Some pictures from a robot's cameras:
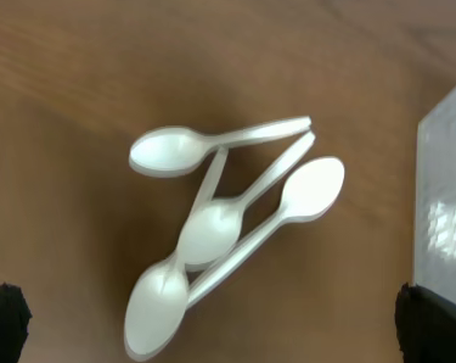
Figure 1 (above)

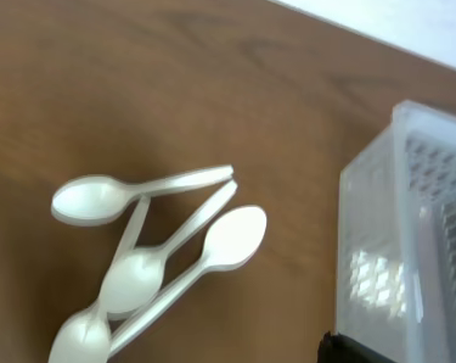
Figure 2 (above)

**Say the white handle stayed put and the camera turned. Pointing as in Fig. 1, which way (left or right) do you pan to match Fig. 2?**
Right.

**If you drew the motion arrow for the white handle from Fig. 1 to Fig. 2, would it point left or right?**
Left.

